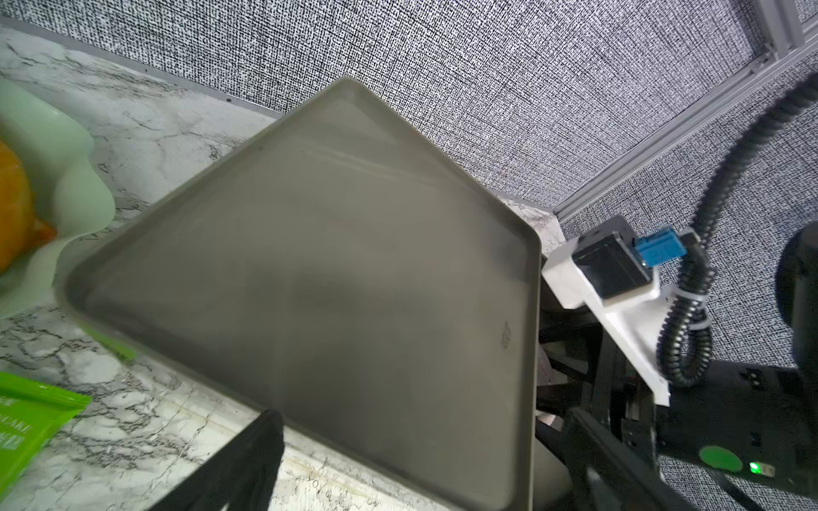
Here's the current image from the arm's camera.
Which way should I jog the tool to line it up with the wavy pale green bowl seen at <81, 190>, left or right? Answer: Left
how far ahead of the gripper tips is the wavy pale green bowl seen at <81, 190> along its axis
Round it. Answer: Roughly 0.16 m
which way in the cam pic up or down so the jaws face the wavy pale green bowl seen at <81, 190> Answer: Up
